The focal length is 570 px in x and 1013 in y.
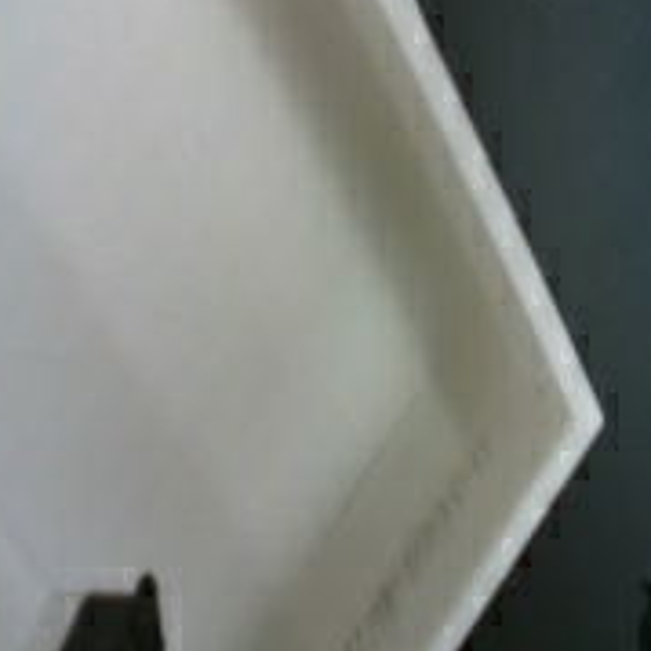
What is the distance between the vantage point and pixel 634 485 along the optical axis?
19.5 cm

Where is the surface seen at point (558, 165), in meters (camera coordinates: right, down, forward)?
(0.074, -0.029, 0.179)

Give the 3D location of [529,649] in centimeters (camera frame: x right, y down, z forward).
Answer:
(7.2, 6.4, 19.9)

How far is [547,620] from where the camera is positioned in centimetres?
19.8

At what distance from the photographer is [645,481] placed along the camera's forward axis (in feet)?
0.639

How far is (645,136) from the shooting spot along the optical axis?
0.593ft

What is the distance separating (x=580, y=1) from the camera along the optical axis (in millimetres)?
175

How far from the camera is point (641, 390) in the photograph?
191 mm

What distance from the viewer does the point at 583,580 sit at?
0.648 feet

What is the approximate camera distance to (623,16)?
0.176 metres

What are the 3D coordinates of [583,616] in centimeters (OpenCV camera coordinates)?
(9.2, 5.8, 19.9)

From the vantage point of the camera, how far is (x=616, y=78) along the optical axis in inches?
7.01

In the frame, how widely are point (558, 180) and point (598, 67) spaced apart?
0.076 ft
